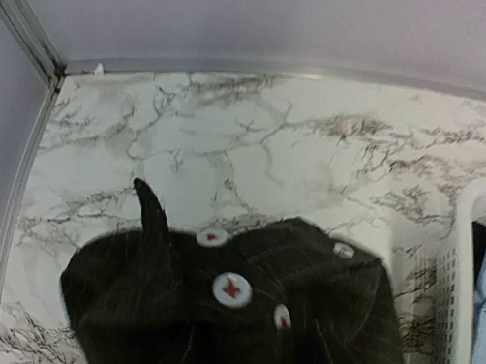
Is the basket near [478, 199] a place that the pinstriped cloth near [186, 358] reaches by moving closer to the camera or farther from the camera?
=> Farther.
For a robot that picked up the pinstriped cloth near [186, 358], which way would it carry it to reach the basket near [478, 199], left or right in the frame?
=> Right.
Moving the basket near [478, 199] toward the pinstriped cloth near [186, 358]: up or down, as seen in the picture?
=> Down.
